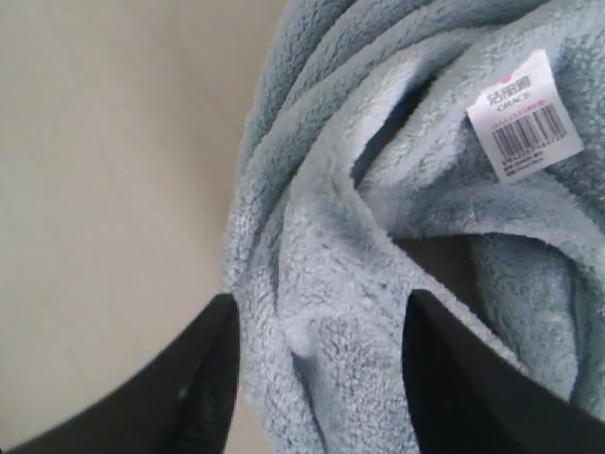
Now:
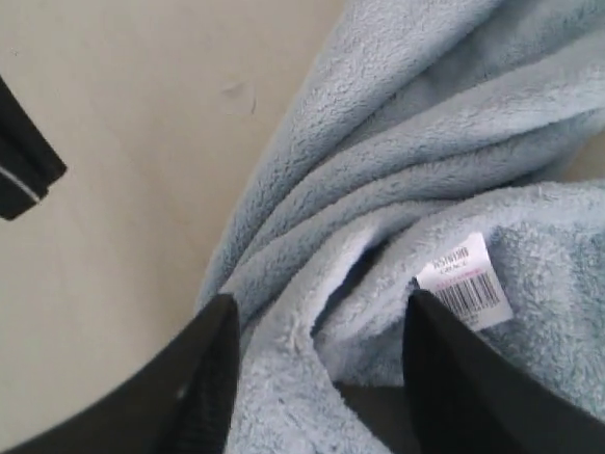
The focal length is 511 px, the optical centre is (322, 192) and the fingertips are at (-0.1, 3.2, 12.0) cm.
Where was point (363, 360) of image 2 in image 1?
[414, 212]
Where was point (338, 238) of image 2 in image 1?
[376, 75]
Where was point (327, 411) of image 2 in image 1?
[374, 249]
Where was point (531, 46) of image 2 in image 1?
out of view
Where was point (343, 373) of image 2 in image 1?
[394, 227]
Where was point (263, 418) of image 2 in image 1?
[310, 267]
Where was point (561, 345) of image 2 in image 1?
out of view
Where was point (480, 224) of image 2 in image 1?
[546, 37]
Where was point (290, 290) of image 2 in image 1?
[325, 133]
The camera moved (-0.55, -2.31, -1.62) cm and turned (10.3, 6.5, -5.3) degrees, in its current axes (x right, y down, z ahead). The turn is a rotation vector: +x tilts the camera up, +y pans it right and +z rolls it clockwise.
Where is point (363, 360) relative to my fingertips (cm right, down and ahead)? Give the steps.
In image 1: (414, 212)
Lens distortion: small
Without the rotation = (414, 212) rotated by (-10.3, -6.5, 5.3) degrees = (350, 311)
Shift in y = 311 - 360 = -49 px
Pixels from centre = 311 - 192 = 119 px
Depth = (focal length * move down - pixels from centre * move ahead) / shift = (511 * (-2.31) - 119 * (-1.62)) / (-49) = (-1180.41 - (-192.78)) / (-49) = -987.63 / (-49) = 20.2 cm
Right of the camera = (x - centre x) * depth / focal length = (363 - 322) * 20.2 / 511 = 1.6 cm
Down from the camera = (y - centre y) * depth / focal length = (360 - 192) * 20.2 / 511 = 6.6 cm
From the fingertips = (right, down, depth) - fingertips = (1.6, 6.6, 20.2) - (-0.1, 3.2, 12.0) = (1.7, 3.4, 8.2) cm
Would the fingertips close on that exact spot? no
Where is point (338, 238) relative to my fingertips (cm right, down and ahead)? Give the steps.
In image 1: (376, 75)
Lens distortion: small
Without the rotation = (376, 75) rotated by (-10.3, -6.5, 5.3) degrees = (323, 172)
Shift in y = 172 - 238 = -66 px
Pixels from centre = 172 - 192 = -20 px
Depth = (focal length * move down - pixels from centre * move ahead) / shift = (511 * (-2.31) - (-20) * (-1.62)) / (-66) = (-1180.41 - 32.4) / (-66) = -1212.81 / (-66) = 18.4 cm
Right of the camera = (x - centre x) * depth / focal length = (338 - 322) * 18.4 / 511 = 0.6 cm
Down from the camera = (y - centre y) * depth / focal length = (238 - 192) * 18.4 / 511 = 1.7 cm
From the fingertips = (right, down, depth) - fingertips = (0.6, 1.7, 18.4) - (-0.1, 3.2, 12.0) = (0.7, -1.5, 6.4) cm
Would the fingertips close on that exact spot? no
